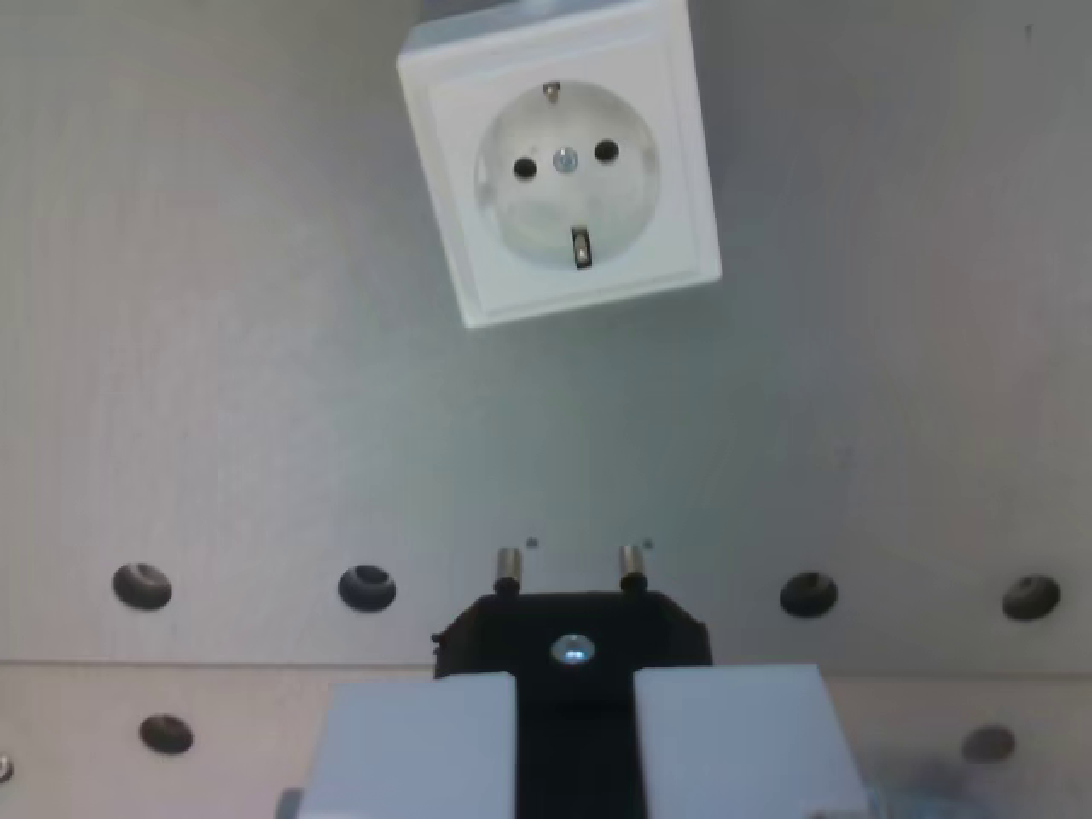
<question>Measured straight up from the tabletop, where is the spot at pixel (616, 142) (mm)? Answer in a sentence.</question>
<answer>It's 35 mm up.</answer>
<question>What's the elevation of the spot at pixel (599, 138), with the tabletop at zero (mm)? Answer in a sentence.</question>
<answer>Its height is 35 mm.</answer>
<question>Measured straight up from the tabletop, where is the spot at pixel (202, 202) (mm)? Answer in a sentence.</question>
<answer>It's 0 mm up.</answer>
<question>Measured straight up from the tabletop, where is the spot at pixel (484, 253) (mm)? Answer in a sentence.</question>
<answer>It's 51 mm up.</answer>
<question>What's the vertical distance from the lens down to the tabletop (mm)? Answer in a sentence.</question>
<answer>The camera is at 277 mm.</answer>
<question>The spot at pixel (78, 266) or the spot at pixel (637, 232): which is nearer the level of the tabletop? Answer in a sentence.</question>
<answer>The spot at pixel (78, 266) is lower.</answer>
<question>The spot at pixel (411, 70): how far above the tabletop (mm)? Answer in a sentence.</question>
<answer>Its height is 48 mm.</answer>
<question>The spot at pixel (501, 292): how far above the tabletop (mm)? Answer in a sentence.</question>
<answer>It's 51 mm up.</answer>
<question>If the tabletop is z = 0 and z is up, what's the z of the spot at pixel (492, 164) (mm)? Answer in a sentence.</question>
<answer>Its height is 42 mm.</answer>
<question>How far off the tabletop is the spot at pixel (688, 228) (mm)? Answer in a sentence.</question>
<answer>Its height is 52 mm.</answer>
